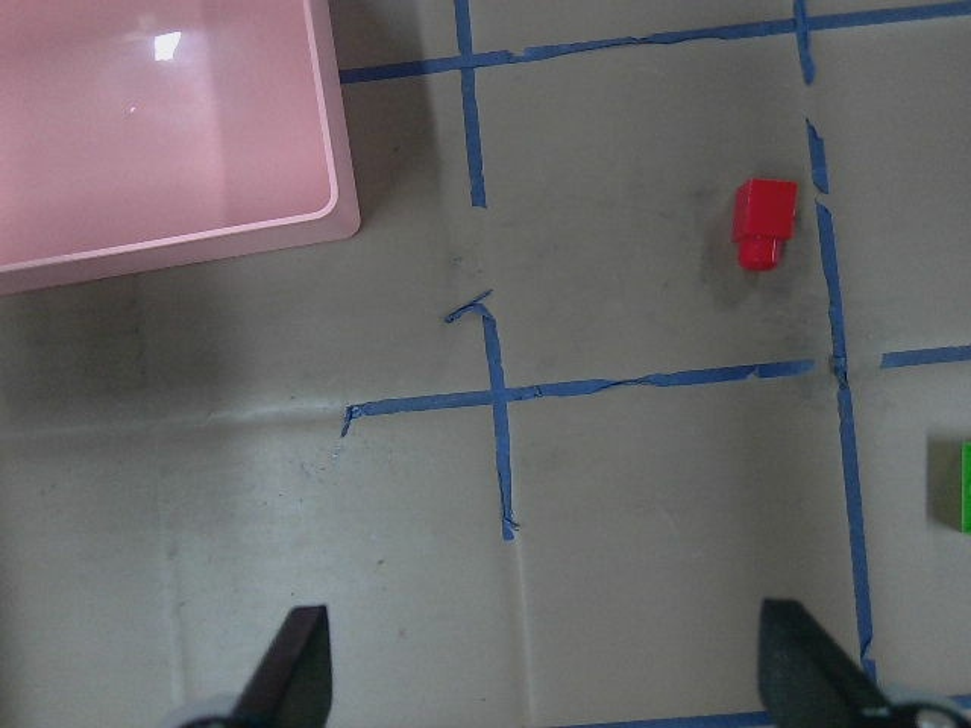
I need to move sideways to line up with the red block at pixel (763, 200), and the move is 6.6 inches right.
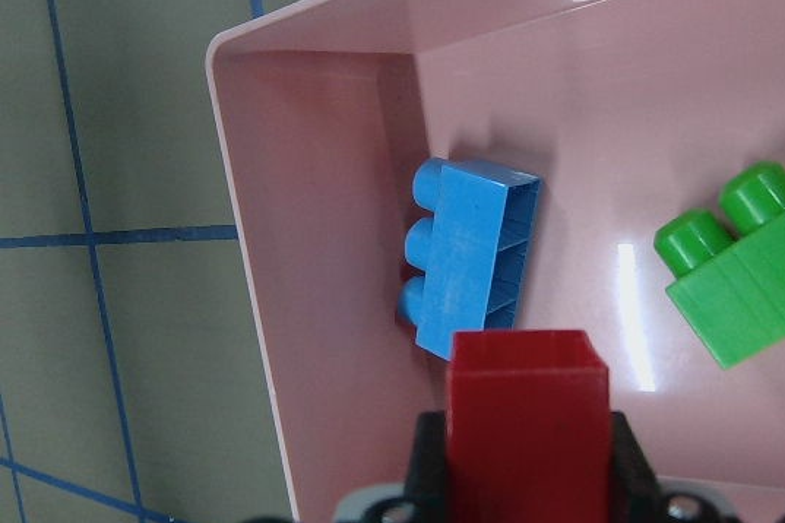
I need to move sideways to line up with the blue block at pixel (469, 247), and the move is 0.5 inches left.
